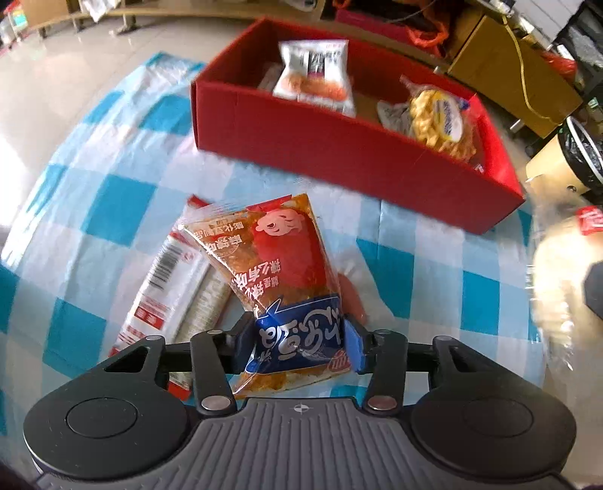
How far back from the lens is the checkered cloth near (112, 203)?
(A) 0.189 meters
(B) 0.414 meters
A

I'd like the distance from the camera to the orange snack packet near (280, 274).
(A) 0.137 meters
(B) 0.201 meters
A

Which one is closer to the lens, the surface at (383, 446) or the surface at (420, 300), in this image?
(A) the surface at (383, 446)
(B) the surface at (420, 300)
A

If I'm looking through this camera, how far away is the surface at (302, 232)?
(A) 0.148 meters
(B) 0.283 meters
A

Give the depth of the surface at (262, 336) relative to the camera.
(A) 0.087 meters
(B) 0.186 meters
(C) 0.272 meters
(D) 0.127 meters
D

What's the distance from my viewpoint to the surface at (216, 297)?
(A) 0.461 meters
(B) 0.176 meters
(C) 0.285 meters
B

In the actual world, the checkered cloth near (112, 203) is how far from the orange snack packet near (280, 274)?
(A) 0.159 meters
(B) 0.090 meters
A

